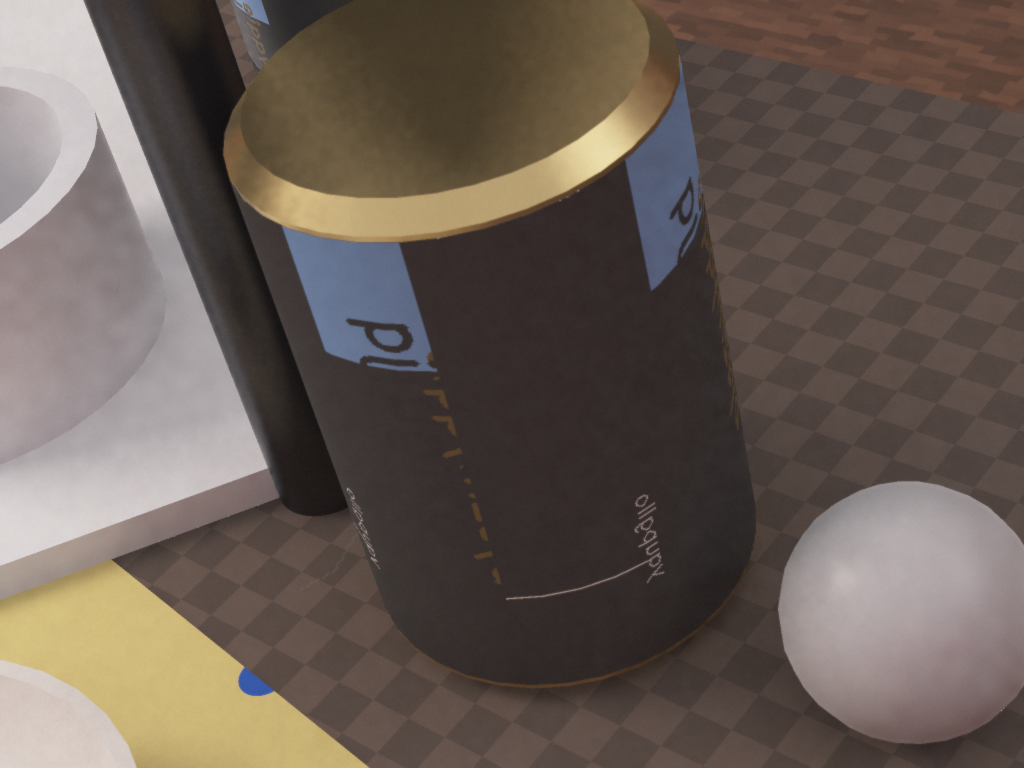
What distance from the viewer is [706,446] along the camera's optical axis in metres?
0.32

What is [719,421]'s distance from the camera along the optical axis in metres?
0.33

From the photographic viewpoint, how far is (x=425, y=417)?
299 mm

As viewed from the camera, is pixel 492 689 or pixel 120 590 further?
pixel 120 590

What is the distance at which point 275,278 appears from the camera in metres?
0.30

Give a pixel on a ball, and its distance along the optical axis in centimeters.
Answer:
(907, 612), 29.2 centimeters

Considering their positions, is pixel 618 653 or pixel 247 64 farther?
pixel 247 64

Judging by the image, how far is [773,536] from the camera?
0.36 metres

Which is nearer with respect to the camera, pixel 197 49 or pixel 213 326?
pixel 197 49

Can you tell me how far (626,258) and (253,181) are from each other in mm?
58

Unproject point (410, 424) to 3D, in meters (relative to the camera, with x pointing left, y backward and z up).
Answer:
(0.016, -0.301, -0.006)

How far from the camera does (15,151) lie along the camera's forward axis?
0.45m

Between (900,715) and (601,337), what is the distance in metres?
0.08

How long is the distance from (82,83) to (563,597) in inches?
10.78

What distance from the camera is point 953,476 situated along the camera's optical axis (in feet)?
1.19

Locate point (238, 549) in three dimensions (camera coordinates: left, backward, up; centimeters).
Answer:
(5.6, -38.9, -3.4)

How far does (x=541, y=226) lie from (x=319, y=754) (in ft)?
0.39

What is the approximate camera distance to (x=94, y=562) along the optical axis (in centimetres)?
39.3
